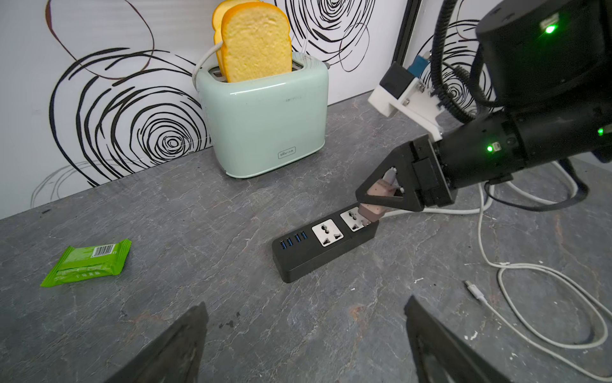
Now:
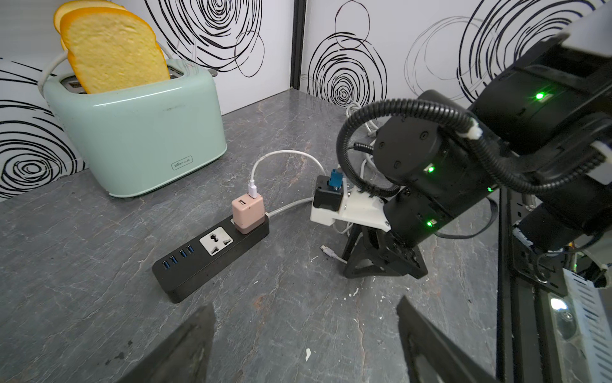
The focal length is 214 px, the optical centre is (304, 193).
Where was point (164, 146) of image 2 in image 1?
[276, 135]
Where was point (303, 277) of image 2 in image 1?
[406, 298]
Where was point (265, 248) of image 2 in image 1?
[362, 255]
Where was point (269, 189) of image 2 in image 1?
hidden
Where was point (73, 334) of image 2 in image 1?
[196, 291]
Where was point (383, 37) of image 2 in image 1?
hidden
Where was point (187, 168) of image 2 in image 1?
[289, 158]
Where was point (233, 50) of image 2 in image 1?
[339, 43]
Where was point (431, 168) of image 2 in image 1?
moved
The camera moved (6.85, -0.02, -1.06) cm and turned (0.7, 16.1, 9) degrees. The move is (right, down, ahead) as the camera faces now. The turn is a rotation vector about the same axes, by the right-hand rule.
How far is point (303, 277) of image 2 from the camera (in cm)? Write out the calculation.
Match in image 1: (406, 298)
Lens distortion: small, but non-square pixels can throw off triangulation
Depth by eye ~ 30.9 cm
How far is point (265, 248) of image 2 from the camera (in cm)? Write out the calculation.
Match in image 1: (362, 255)
Lens distortion: small
Without the rotation = (362, 255) rotated by (-0.7, -16.1, -9) degrees = (310, 250)
Shift in x = 310 - 265 = 45 px
Pixels from centre = 310 - 304 = 6 px
Depth = (focal length * move right - pixels from centre * move ahead) / shift = (214 * 6.85 - 6 * (-1.06)) / 45 = (1465.9 - (-6.36)) / 45 = 1472.26 / 45 = 32.7 cm
